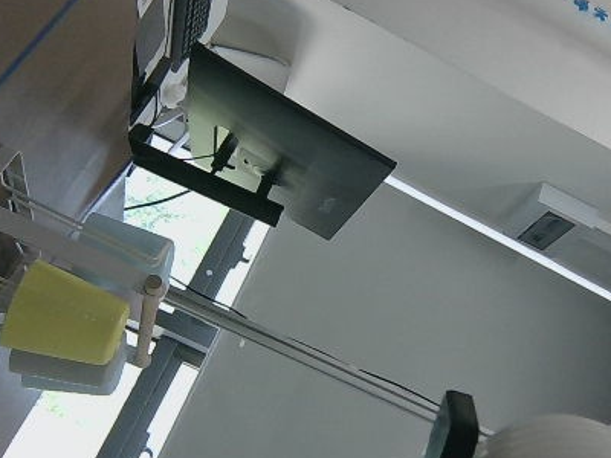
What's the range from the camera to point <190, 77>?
103.7 centimeters from the camera.
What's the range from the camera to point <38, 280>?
58.0 centimeters from the camera.
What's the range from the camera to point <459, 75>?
232.7 centimeters from the camera.
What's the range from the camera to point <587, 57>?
242.8 centimeters from the camera.
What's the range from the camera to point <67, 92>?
72.5 centimeters from the camera.
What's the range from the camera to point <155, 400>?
263.0 centimeters from the camera.
